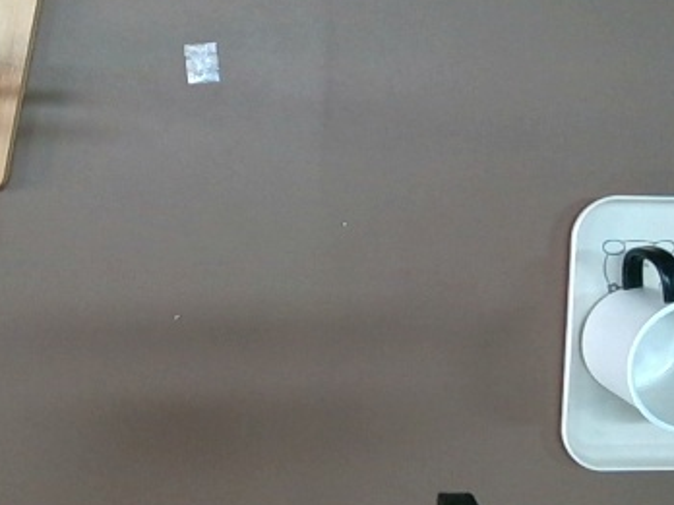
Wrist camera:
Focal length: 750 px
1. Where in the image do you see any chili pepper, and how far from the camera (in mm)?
not in this picture
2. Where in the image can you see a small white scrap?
(x=202, y=60)
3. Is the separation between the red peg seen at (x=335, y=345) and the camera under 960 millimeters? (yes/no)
no red peg visible
